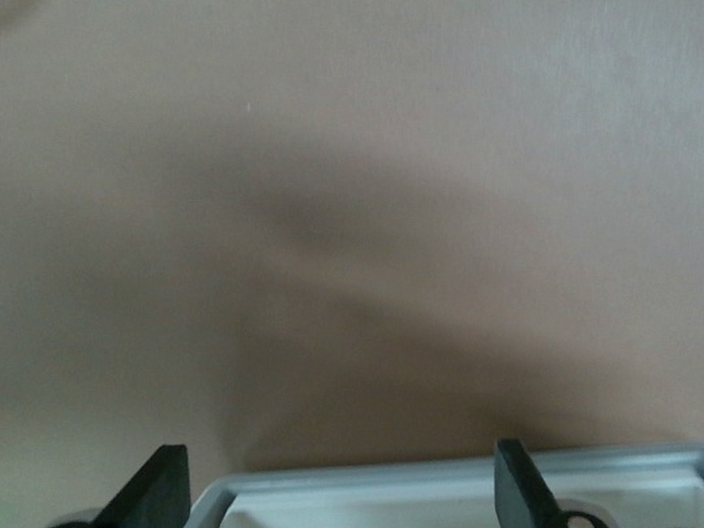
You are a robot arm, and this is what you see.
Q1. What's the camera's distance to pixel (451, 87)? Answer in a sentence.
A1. Pixel (451, 87) is at a depth of 23.9 cm.

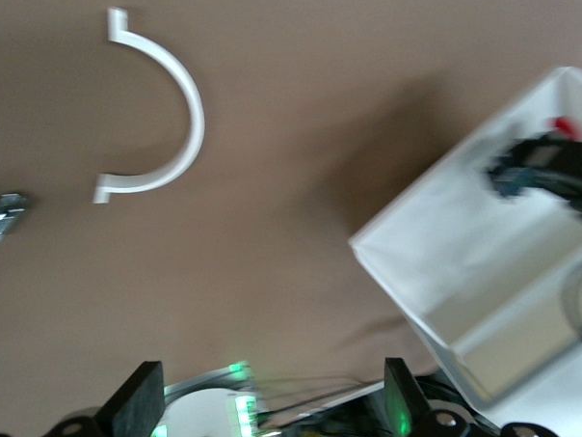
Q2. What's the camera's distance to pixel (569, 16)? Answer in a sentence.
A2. Pixel (569, 16) is at a depth of 46.7 cm.

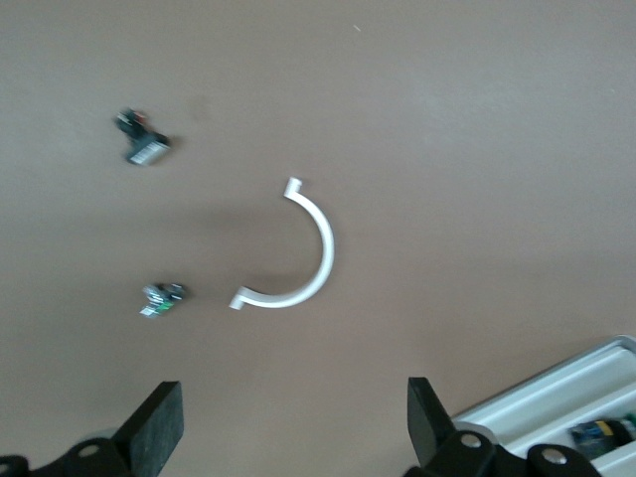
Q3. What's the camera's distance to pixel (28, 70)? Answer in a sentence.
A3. Pixel (28, 70) is at a depth of 47.4 cm.

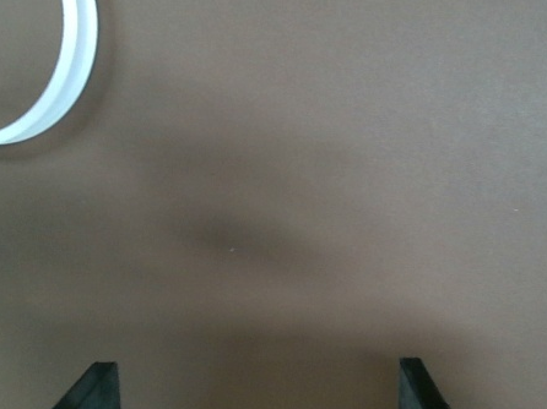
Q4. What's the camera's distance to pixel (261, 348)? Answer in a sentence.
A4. Pixel (261, 348) is at a depth of 31.7 cm.

